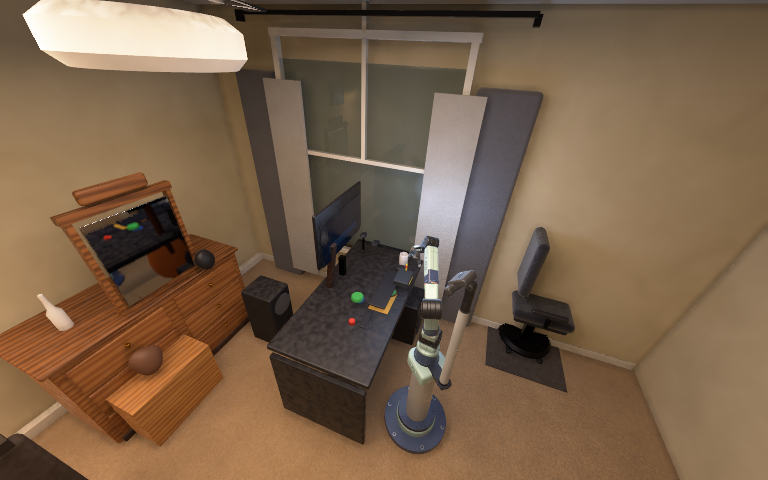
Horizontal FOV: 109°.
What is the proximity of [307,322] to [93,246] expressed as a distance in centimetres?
130.2

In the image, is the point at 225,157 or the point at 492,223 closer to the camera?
the point at 492,223

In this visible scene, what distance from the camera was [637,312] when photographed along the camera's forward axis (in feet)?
7.733

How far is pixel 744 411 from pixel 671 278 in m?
0.875

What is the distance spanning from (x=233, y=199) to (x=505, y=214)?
113.86 inches

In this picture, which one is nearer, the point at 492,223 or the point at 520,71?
the point at 520,71

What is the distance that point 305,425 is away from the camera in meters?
2.112

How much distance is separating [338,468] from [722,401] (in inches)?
101.04

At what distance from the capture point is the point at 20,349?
1.591 m

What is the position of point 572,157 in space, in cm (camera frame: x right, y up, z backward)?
(134.5, 58.9, -197.0)

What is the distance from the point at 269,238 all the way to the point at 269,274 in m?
0.463

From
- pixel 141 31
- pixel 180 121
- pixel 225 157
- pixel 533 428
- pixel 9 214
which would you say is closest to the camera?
pixel 141 31

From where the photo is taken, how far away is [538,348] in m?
2.659

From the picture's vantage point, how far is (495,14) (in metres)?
1.634

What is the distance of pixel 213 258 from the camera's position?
2229 millimetres

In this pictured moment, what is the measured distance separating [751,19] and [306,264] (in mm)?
3688

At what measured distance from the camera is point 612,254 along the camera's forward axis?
7.209ft

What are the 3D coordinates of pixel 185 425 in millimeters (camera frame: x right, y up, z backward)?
(-1490, -1393, -2072)

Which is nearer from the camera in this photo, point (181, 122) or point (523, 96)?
point (523, 96)

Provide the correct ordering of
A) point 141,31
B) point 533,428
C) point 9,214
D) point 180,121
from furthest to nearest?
point 180,121, point 533,428, point 9,214, point 141,31

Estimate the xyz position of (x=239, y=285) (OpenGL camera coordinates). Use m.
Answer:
(-1.392, -0.438, -2.659)

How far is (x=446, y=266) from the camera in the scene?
262.8cm

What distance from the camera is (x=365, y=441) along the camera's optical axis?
6.701 ft
